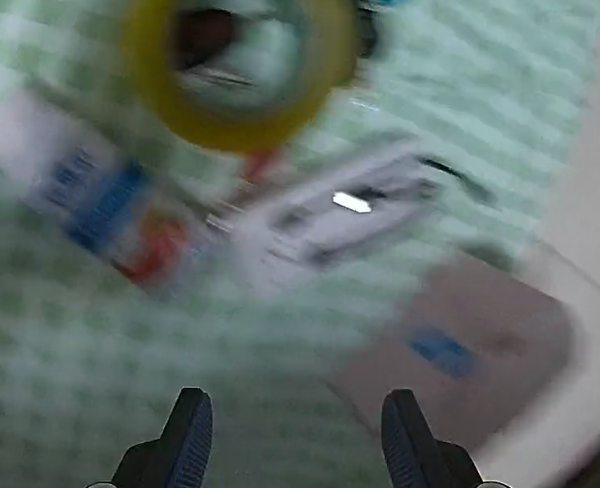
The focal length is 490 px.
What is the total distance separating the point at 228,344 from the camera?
0.381 meters

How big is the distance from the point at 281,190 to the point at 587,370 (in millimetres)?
626

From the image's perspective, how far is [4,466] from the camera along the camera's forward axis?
12.89 inches

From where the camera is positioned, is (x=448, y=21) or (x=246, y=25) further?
(x=448, y=21)

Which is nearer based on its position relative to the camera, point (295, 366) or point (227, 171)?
point (227, 171)

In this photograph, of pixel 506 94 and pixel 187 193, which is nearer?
pixel 187 193

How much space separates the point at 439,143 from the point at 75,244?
0.290m

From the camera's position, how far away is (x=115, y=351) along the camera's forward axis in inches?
13.42

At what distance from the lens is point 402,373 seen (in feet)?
1.291

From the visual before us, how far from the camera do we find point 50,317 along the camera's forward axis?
1.016 ft

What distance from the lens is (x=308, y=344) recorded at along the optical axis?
415 millimetres

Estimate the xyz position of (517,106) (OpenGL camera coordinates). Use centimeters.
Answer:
(19.9, 12.8, -41.2)

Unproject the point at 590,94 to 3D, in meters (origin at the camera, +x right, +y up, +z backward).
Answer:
(0.314, 0.166, -0.455)

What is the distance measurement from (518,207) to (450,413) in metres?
0.213

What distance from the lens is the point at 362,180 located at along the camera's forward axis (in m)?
0.377

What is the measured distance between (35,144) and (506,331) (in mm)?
354

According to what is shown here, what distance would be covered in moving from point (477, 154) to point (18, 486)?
498mm

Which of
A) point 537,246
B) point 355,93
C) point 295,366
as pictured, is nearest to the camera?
point 355,93

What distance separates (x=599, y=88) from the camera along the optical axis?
0.464 metres

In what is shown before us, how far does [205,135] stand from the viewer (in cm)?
30.6

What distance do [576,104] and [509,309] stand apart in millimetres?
239

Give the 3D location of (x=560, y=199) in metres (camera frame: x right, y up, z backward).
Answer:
(0.286, 0.052, -0.493)

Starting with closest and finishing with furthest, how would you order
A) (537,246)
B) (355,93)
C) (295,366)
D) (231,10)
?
(231,10) → (355,93) → (295,366) → (537,246)
